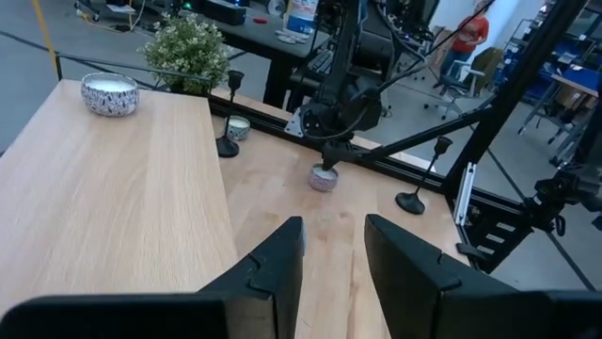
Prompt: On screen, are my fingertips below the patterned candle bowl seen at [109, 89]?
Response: yes

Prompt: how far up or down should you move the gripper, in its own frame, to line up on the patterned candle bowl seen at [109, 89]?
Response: 1.0 inches up

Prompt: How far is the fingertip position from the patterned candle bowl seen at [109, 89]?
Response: 14.4 inches

